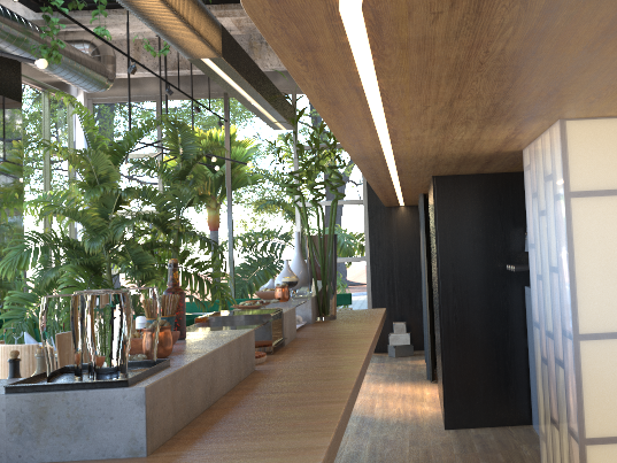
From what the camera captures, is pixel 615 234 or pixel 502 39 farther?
pixel 615 234

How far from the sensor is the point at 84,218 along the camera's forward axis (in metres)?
11.1

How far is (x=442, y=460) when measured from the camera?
7.09 metres

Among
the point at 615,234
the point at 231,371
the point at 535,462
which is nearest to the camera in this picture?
the point at 231,371

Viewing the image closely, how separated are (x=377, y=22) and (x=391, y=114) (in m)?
1.77

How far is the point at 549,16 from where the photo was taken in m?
2.44

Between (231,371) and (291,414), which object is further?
(231,371)

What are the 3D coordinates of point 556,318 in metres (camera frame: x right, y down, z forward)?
(1.25, 0.44, 5.10)

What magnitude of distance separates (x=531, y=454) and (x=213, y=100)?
29.6ft

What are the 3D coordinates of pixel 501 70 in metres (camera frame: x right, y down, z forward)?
(0.62, -0.52, 3.21)

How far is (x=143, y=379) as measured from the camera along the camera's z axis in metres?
2.50

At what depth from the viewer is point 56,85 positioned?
45.9 ft

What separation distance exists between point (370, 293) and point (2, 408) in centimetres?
1227

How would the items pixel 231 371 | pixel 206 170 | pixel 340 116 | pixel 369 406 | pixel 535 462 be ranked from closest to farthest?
pixel 231 371, pixel 340 116, pixel 535 462, pixel 369 406, pixel 206 170

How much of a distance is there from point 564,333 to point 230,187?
10.3 m

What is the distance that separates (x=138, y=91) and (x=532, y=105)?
11400 mm

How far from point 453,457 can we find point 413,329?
23.6 ft

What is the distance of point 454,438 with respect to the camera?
25.7ft

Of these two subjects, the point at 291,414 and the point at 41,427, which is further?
the point at 291,414

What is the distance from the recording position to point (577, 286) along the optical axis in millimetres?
4594

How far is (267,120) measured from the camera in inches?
256

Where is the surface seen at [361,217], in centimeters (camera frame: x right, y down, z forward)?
(76, -20, 1463)

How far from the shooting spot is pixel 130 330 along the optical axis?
8.02 ft
